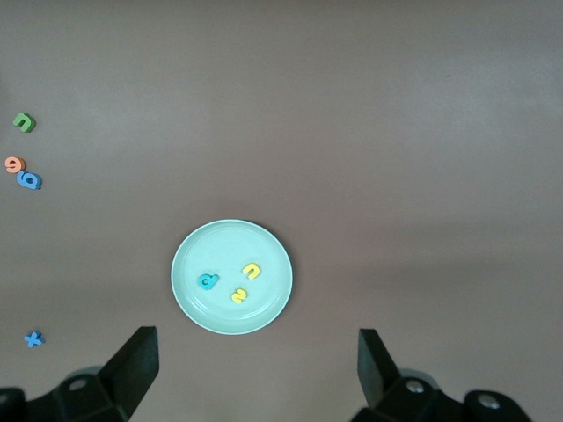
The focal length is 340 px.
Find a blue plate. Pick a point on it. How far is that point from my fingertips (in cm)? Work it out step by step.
Where the fingertips would meet: at (261, 336), depth ≈ 16.4 cm
Blue plate: at (230, 301), depth ≈ 58.3 cm
Ahead = object depth − fingertip depth = 58.3 − 16.4 = 41.9 cm
Right of the fingertips ≈ -8.1 cm
Down from the fingertips ≈ 9.2 cm
Total distance = √(ahead² + right² + down²) = √(41.9² + (-8.1)² + 9.2²) = 43.7 cm
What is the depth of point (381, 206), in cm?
56.4
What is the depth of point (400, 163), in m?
0.554
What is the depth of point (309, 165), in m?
0.554
